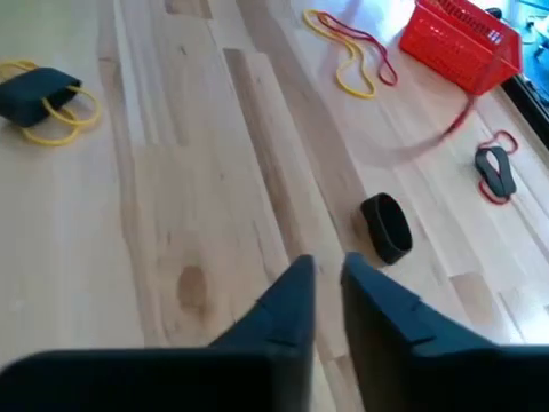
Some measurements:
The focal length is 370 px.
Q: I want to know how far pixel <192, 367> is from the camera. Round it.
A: Its depth is about 3cm.
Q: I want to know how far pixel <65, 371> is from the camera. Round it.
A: Its depth is about 3cm.
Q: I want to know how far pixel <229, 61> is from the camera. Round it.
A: Its depth is about 34cm.
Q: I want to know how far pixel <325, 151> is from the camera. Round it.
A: Its depth is about 32cm.
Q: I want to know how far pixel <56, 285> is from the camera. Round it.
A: Its depth is about 20cm.
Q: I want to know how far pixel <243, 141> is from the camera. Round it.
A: Its depth is about 29cm.
